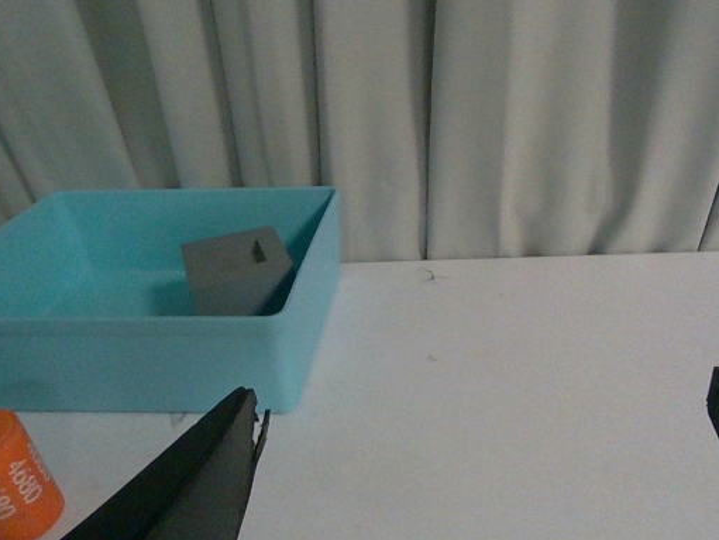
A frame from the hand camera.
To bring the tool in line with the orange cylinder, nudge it left.
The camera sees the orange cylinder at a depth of 34.1 centimetres.
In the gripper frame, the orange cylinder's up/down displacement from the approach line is 22.3 centimetres down.
